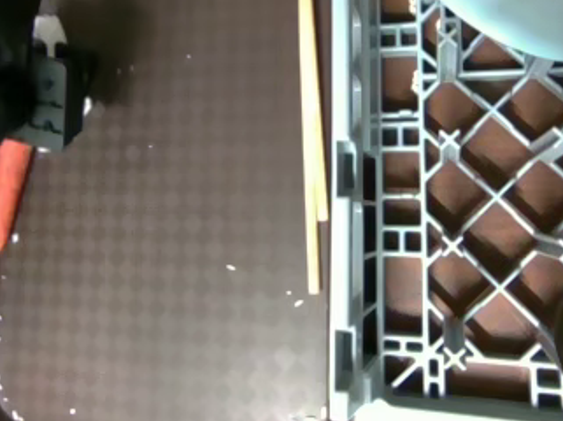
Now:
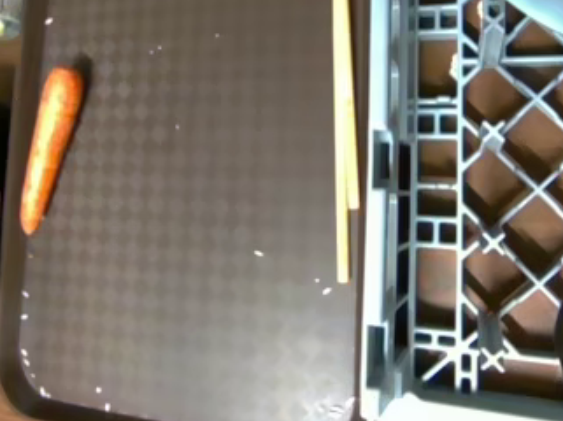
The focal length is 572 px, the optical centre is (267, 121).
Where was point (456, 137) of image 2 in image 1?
[419, 149]
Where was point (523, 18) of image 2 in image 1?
[477, 35]
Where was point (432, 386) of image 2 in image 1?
[402, 392]
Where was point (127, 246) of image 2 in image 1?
[101, 265]
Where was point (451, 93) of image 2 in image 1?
[413, 107]
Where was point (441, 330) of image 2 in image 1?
[408, 337]
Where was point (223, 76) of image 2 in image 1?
[195, 95]
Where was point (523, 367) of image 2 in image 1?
[487, 370]
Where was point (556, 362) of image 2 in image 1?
[521, 363]
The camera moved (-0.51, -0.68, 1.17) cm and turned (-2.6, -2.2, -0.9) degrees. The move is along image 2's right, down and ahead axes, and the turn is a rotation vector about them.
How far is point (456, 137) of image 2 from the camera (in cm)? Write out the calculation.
Same point in image 1: (419, 149)
Lens distortion: small
With the camera's turn undone = (419, 149) rotated by (2.6, 2.2, 0.9) degrees = (442, 126)
Parallax in x = 442 - 456 = -14 px
Pixels from centre = 442 - 267 = 175 px
Depth = (focal length * move right - pixels from centre * move ahead) / parallax = (572 * (-0.51) - 175 * 1.17) / (-14) = (-291.72 - 204.75) / (-14) = -496.47 / (-14) = 35.5 cm
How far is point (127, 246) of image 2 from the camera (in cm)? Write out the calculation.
Same point in image 1: (101, 265)
Lens distortion: small
With the camera's turn undone = (101, 265) rotated by (2.6, 2.2, 0.9) degrees = (124, 234)
Parallax in y = 234 - 246 = -12 px
Pixels from centre = 234 - 121 = 113 px
Depth = (focal length * move down - pixels from centre * move ahead) / parallax = (572 * (-0.68) - 113 * 1.17) / (-12) = (-388.96 - 132.21) / (-12) = -521.17 / (-12) = 43.4 cm
